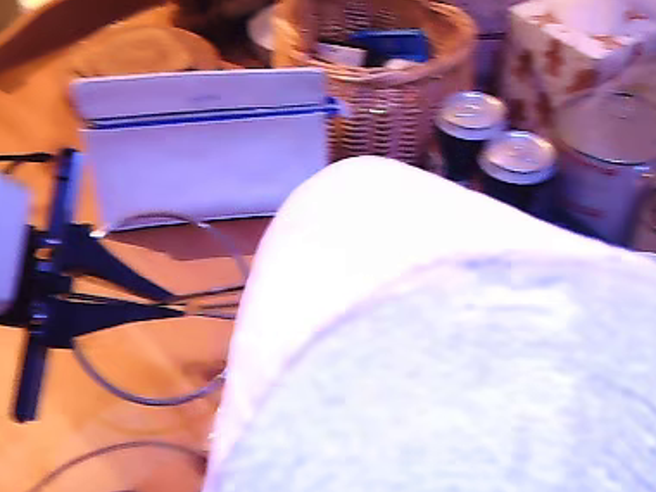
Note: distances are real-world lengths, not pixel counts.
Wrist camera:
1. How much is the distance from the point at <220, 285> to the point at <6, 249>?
I get 32.3 cm.
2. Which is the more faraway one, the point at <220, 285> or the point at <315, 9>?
The point at <315, 9> lies farther out.
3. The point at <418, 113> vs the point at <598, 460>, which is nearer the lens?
The point at <598, 460> is closest.
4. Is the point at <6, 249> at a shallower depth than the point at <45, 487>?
yes
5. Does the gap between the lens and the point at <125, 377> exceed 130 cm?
no
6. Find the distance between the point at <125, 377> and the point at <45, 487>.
approx 10.9 cm
